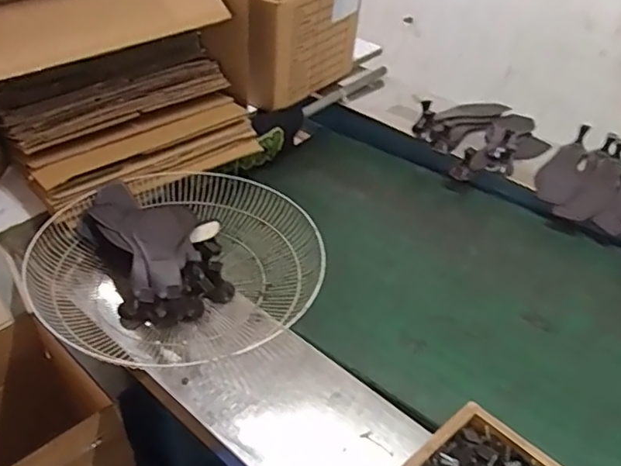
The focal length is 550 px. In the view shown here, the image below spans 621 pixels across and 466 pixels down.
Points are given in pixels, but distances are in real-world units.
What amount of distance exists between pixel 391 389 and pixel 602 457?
280mm

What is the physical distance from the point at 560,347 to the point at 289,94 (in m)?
0.72

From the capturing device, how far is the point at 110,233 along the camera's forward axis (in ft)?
2.77

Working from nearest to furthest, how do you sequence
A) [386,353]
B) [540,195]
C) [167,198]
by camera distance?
1. [386,353]
2. [167,198]
3. [540,195]

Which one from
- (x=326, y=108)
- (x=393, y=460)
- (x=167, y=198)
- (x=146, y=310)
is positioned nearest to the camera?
(x=393, y=460)

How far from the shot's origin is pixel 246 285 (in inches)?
33.50

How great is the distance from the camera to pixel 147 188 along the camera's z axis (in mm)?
959

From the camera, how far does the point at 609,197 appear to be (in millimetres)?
1087

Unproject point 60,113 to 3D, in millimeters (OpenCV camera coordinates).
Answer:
(-440, -207, 951)

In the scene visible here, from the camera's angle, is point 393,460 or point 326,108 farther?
point 326,108

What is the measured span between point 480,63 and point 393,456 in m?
1.64

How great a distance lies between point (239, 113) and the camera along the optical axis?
3.548ft

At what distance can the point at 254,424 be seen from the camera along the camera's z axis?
0.68m

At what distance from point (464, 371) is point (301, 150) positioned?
0.65 meters

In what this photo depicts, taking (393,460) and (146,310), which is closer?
(393,460)

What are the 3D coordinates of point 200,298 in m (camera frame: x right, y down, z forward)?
(-0.165, 0.099, 0.801)

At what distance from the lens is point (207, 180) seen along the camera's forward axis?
100.3cm

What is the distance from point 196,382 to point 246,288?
18.6 centimetres

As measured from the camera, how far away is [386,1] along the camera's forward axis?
2.16m

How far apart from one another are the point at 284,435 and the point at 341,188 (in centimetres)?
64.2

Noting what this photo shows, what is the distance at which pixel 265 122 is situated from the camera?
123.6 centimetres

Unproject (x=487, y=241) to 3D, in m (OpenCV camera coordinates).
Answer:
(0.320, 0.021, 1.072)

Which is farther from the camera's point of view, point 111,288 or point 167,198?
point 167,198
